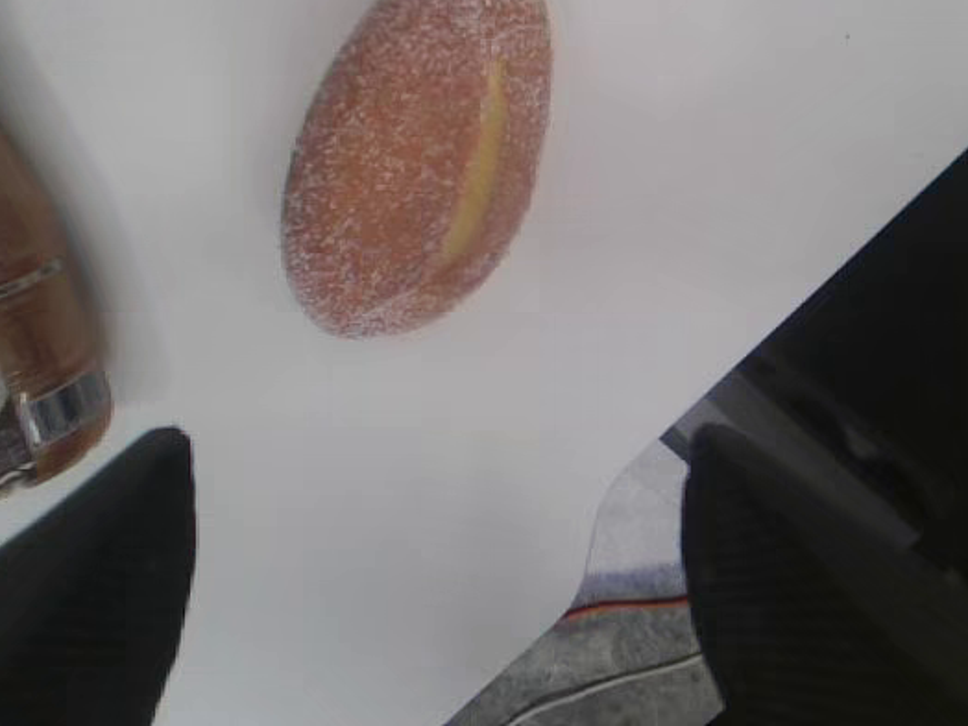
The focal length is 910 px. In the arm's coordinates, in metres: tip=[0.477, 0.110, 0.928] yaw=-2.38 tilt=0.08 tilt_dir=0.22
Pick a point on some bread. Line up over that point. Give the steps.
Bread: pixel (414, 161)
Spot straight below the gripper: (464, 236)
Error right in the image ≈ -0.011 m
Error up in the image ≈ 0.020 m
Image right, in the arm's axes = (cos(yaw), sin(yaw)) = (cos(-2.38), sin(-2.38)) = (-0.724, -0.690)
Image up, in the arm's axes = (-sin(yaw), cos(yaw)) = (0.690, -0.724)
Move = error right × image right + error up × image up = -0.011 × (-0.724, -0.690) + 0.020 × (0.690, -0.724) = (0.022, -0.007) m
Target = tip + move = (0.477, 0.110) + (0.022, -0.007) = (0.499, 0.103) m
Length of the move = √(0.022² + (-0.007)²) = 0.023 m
Lined up before moving (within 0.02 m)? 0.023 ≥ 0.02, so no
